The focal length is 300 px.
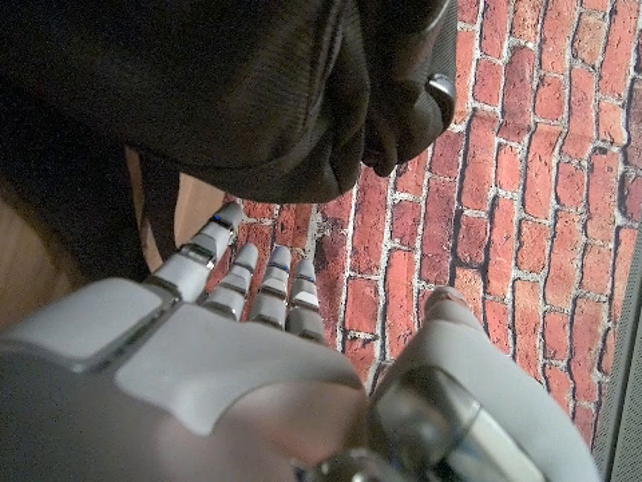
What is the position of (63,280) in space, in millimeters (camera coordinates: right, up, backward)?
(-150, -21, -165)

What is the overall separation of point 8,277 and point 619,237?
0.896 metres

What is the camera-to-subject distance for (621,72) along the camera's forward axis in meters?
0.660

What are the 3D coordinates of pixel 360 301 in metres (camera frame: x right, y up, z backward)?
(0.066, -0.097, -0.511)

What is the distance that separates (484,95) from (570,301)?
414mm

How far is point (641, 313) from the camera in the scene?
1194mm

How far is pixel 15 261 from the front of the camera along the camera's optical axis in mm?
131

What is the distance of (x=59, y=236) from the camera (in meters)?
0.154

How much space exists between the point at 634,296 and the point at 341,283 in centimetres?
140.0

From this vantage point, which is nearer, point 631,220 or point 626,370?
point 631,220

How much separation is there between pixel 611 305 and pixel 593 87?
41.2cm

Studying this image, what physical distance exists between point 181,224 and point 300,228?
0.724ft

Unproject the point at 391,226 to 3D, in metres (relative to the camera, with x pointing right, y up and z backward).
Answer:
(0.128, 0.023, -0.555)

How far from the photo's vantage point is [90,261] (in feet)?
0.529

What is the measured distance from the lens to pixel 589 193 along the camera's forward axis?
0.633 metres

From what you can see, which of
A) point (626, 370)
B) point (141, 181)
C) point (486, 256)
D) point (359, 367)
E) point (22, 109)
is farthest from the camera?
point (626, 370)

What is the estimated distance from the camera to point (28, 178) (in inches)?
4.67

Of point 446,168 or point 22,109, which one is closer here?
point 22,109

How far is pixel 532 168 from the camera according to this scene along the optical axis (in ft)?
2.040

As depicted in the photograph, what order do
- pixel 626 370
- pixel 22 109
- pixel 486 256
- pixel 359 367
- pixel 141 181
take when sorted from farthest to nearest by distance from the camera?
pixel 626 370
pixel 486 256
pixel 359 367
pixel 141 181
pixel 22 109

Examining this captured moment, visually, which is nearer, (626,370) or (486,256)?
(486,256)

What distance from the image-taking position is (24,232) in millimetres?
132

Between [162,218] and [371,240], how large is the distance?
0.392 metres
